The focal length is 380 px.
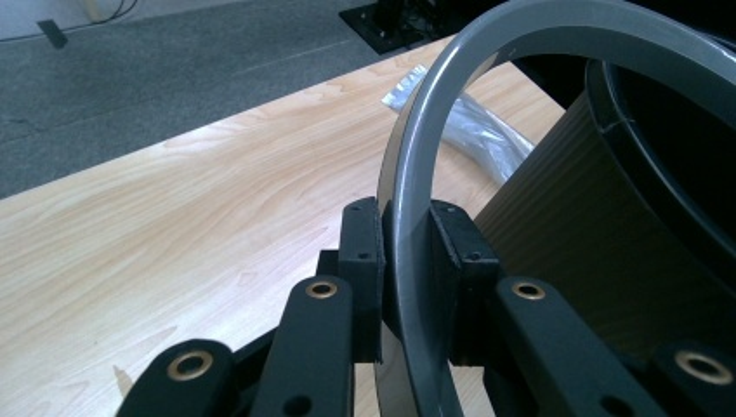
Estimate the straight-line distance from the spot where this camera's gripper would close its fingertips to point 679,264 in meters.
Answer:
0.163

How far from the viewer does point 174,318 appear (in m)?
0.338

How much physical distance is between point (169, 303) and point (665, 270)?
37.2cm

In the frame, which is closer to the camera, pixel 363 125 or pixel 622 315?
pixel 622 315

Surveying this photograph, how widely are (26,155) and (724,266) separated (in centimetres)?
142.5

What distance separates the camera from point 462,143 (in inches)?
20.57

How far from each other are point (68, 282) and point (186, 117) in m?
1.037

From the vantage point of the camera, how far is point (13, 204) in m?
0.352

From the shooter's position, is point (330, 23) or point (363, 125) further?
point (330, 23)

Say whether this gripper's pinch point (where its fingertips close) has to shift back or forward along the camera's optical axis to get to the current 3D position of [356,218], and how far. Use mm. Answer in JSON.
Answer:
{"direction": "back", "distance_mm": 20}

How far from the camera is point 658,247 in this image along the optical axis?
0.629 feet

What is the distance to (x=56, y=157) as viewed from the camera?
1.063m

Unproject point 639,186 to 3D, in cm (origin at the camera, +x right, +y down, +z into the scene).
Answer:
(13.5, -1.1, 18.5)

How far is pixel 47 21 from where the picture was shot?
1297 mm

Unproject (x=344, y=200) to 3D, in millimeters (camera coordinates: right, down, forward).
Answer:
(-27, -10, 448)

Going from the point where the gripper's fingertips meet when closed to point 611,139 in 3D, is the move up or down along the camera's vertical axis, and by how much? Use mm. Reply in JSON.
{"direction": "up", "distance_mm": 44}

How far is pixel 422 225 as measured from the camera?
93mm

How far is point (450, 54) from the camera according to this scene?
11.4 cm

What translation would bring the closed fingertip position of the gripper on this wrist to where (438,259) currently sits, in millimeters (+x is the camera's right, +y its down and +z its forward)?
(6, 4, -28)

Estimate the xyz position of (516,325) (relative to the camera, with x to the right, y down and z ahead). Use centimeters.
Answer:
(2.4, 1.9, 6.2)

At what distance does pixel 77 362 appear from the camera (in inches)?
11.95

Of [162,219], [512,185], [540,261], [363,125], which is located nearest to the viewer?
[540,261]

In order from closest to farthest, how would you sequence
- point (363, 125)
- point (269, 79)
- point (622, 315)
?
1. point (622, 315)
2. point (363, 125)
3. point (269, 79)

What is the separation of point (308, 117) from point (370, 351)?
1.487 ft

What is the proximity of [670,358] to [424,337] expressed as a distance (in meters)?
0.043

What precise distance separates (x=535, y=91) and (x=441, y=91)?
2.111ft

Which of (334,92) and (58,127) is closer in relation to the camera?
(334,92)
